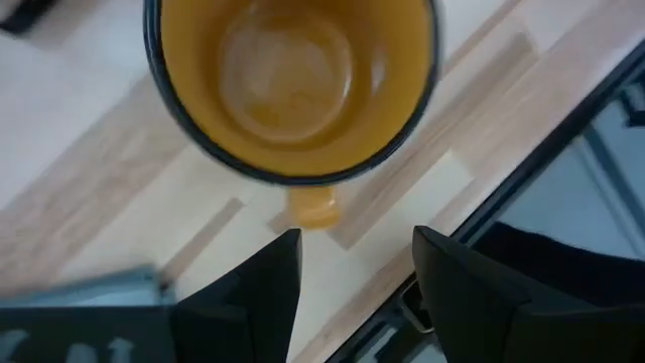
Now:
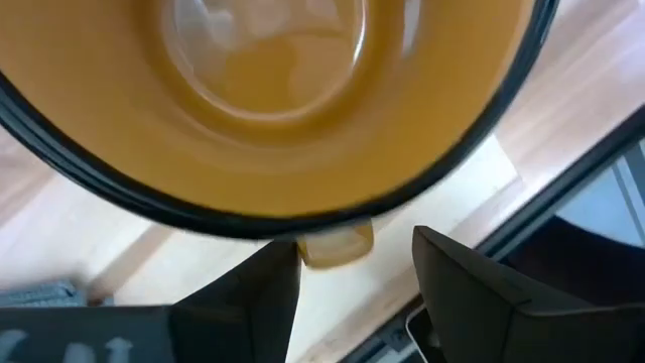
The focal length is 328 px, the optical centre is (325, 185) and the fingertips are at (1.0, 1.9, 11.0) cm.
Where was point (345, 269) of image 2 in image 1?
[348, 257]
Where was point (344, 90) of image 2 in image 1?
[338, 116]
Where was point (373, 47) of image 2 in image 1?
[356, 88]
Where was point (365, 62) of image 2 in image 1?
[351, 97]
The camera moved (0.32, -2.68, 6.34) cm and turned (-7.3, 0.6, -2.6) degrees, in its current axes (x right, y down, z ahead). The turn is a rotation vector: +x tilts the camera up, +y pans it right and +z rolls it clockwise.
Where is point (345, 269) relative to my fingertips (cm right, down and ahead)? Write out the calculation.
In image 1: (348, 257)
Lens distortion: small
Corrected for the turn = (348, 257) rotated by (7.3, -0.6, 2.6) degrees = (342, 215)
Parallax in y = 215 − 269 = -54 px
Pixels from centre = 215 − 185 = 30 px
Depth = (focal length × move down − pixels from centre × move ahead) ÷ parallax = (328 × (-2.68) − 30 × 6.34) ÷ (-54) = (-879.04 − 190.2) ÷ (-54) = -1069.24 ÷ (-54) = 19.8 cm
Right of the camera = (x − centre x) × depth ÷ focal length = (345 − 325) × 19.8 ÷ 328 = 1.2 cm
Down from the camera = (y − centre y) × depth ÷ focal length = (269 − 185) × 19.8 ÷ 328 = 5.1 cm
From the fingertips = (right, down, depth) − fingertips = (1.2, 5.1, 19.8) − (1.0, 1.9, 11.0) = (0.2, 3.2, 8.8) cm
Between the fingers? no
